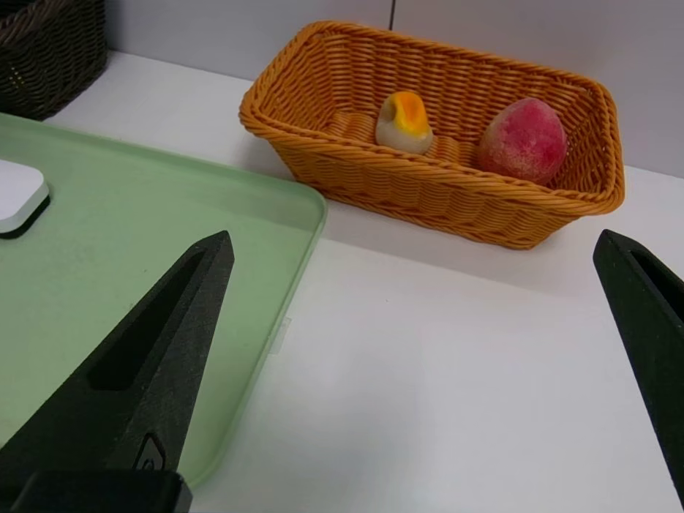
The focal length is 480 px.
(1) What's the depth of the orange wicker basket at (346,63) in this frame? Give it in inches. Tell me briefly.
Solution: Looking through the camera, the orange wicker basket at (346,63) is about 18.9 inches away.
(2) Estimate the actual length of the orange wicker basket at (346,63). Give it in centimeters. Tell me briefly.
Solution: End to end, the orange wicker basket at (346,63) spans about 29.2 centimeters.
